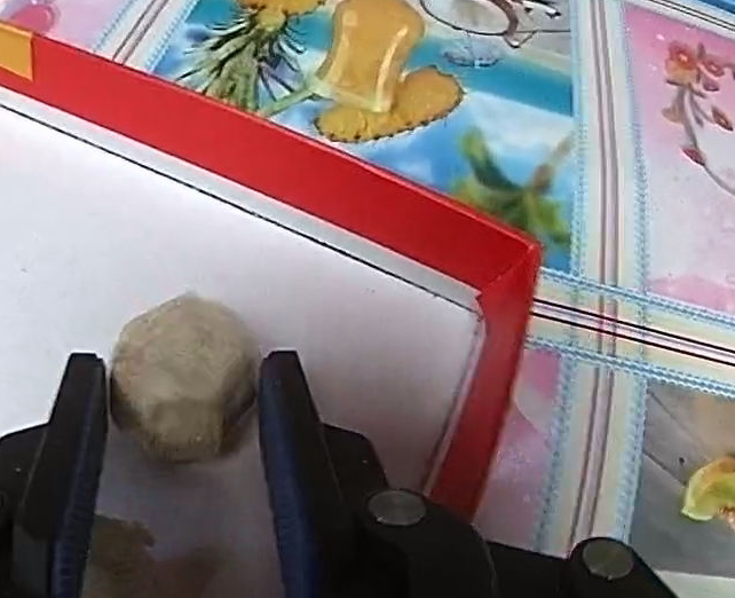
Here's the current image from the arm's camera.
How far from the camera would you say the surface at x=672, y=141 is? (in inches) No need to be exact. Its depth is about 8 inches.
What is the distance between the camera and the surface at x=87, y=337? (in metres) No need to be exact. 0.13 metres, roughly.
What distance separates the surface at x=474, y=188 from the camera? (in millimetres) I'd estimate 173 millimetres.
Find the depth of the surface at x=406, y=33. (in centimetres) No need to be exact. That's 20 centimetres.
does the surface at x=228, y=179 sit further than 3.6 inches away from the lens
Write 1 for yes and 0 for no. 1
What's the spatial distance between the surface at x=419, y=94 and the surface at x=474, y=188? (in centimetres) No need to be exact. Roughly 3 centimetres in a straight line.
